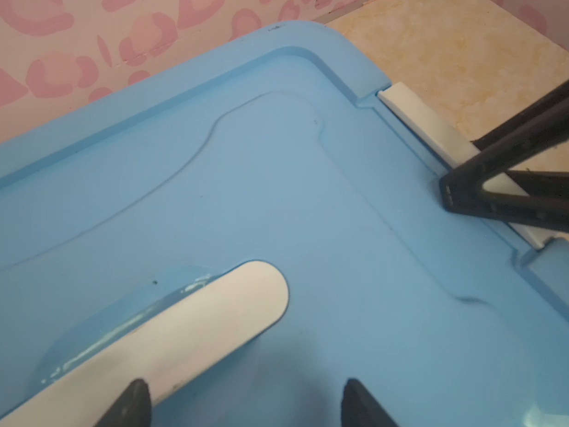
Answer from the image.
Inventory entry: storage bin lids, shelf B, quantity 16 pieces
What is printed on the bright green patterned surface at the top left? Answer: The patterned surface at the top left is pink, not green, and has darker pink blotches.
Does the spot at pixel (320, 94) appear deeper in the image than the blue lid at (290, 211)? Answer: yes
Can you estimate how far the spot at pixel (410, 120) is from the blue lid at (290, 211) in inches? Answer: 3.0 in
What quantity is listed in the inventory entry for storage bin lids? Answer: 16 pieces
Please tell me the depth of the spot at pixel (454, 256) as seen from the camera. Use inches. Answer: 5.4 in
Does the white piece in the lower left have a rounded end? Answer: Yes, it does.
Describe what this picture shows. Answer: A close view of a light blue plastic surface with rounded corners and white handle-like pieces, with dark gripper parts at the edges and a pink patterned surface behind.
Find the depth of the spot at pixel (241, 294). Use inches. Answer: 4.5 in
